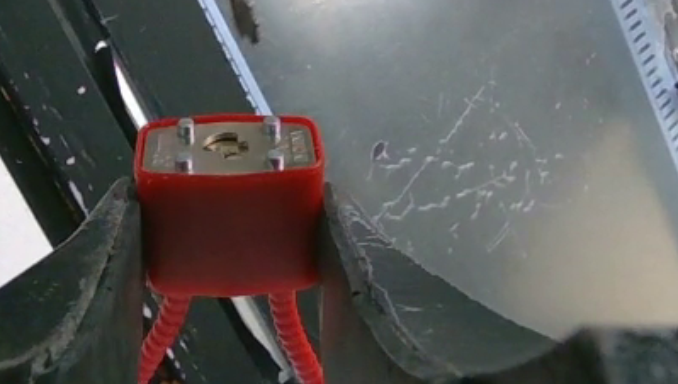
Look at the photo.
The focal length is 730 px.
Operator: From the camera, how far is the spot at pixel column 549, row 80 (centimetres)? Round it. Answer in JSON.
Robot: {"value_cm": 59}
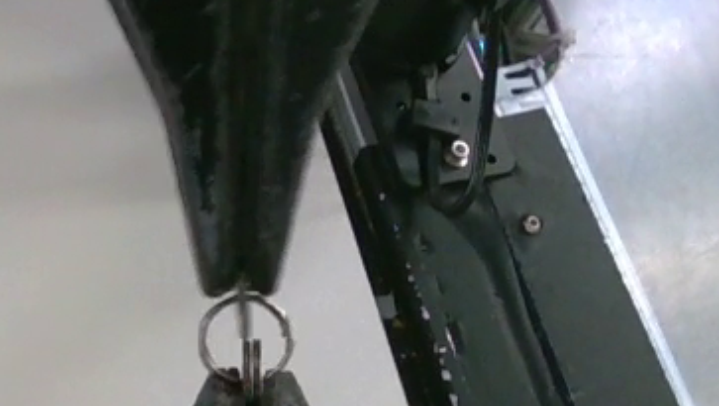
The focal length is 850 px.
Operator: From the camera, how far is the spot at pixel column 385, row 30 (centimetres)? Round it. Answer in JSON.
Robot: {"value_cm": 47}
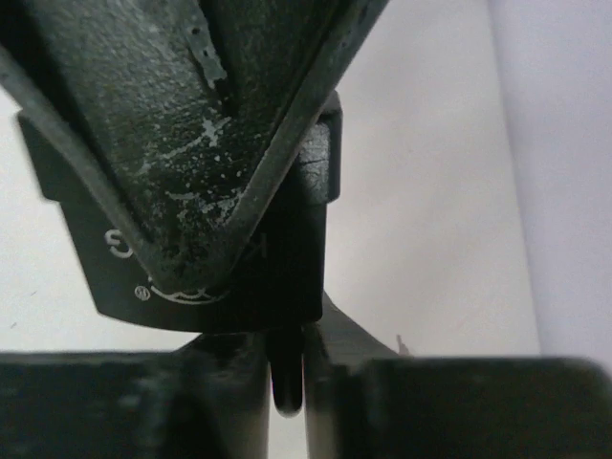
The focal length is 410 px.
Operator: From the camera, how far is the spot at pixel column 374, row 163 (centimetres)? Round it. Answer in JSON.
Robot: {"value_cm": 42}
